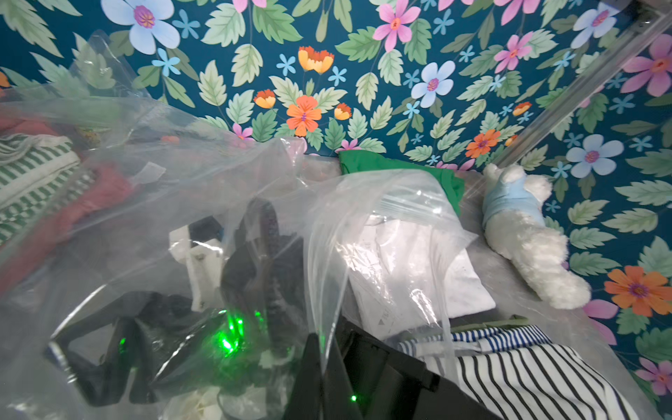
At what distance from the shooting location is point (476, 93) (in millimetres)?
510

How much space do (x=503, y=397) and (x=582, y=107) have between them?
0.61m

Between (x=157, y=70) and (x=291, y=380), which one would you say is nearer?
(x=291, y=380)

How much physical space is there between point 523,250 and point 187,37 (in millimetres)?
607

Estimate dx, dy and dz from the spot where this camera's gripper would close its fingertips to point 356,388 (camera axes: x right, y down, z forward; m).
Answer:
(0.018, 0.049, 0.044)

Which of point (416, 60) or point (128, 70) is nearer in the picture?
point (128, 70)

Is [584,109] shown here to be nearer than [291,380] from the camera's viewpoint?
No

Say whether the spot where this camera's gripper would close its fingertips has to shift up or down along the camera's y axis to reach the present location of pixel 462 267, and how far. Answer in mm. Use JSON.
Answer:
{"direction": "down", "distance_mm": 46}

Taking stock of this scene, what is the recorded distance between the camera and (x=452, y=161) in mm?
659

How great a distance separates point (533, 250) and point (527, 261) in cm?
2.1

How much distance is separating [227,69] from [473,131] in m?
0.57

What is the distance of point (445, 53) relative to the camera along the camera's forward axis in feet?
1.41

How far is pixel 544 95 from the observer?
54.5cm

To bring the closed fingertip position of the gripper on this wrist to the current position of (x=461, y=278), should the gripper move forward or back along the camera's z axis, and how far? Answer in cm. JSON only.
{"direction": "forward", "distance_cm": 31.2}

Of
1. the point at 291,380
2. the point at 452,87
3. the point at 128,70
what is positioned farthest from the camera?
the point at 452,87

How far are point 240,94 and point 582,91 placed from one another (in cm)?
73.1

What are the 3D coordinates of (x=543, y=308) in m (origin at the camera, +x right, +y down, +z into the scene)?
(0.426, 0.179, 0.458)

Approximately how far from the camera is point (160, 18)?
32.3 cm

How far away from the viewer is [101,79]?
0.36m

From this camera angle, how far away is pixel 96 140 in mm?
364

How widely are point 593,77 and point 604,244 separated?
1.100 feet

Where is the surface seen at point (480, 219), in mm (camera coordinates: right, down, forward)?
(368, 19, 558)

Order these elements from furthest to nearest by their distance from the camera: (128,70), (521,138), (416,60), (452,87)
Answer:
1. (521,138)
2. (452,87)
3. (416,60)
4. (128,70)

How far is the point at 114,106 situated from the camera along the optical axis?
38.4 cm

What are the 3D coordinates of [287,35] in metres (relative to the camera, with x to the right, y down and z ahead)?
(-0.061, -0.256, 0.365)

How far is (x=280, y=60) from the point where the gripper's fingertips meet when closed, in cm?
41.7

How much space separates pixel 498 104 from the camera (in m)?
0.54
